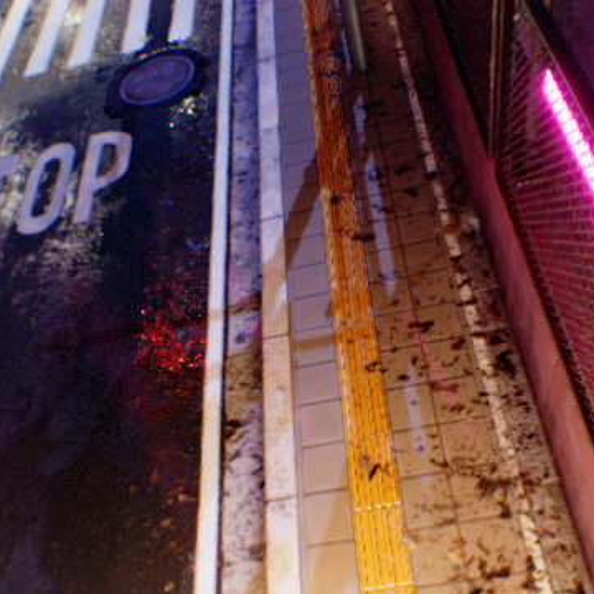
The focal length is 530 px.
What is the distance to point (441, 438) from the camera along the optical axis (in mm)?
3486

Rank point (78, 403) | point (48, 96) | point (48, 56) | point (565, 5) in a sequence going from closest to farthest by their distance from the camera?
point (78, 403) < point (565, 5) < point (48, 96) < point (48, 56)

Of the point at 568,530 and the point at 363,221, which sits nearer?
the point at 568,530

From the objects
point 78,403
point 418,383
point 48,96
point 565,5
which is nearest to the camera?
point 418,383

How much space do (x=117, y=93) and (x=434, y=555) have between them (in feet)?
23.7

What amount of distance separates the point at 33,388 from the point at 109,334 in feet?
2.66

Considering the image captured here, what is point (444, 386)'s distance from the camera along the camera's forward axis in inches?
146

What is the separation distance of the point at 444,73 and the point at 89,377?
427cm

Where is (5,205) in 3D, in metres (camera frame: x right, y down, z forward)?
(-3.38, -1.00, 7.01)

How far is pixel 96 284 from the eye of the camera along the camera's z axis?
5738mm

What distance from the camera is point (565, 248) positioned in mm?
2946

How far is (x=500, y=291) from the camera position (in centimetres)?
401

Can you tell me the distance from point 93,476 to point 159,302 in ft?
5.64

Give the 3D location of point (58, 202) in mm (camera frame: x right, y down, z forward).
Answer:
(-2694, -1023, 6773)

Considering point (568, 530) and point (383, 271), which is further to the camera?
point (383, 271)

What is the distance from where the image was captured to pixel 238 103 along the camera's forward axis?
23.1 feet

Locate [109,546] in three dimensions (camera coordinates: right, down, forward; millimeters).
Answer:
(-1380, 1885, 3940)

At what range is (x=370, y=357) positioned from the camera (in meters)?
4.05

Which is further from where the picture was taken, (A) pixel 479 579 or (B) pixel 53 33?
(B) pixel 53 33

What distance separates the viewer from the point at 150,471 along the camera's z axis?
4236 mm

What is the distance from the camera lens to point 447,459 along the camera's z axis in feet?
11.1

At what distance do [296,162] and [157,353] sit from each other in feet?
7.85

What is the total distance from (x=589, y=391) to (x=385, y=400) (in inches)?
68.0
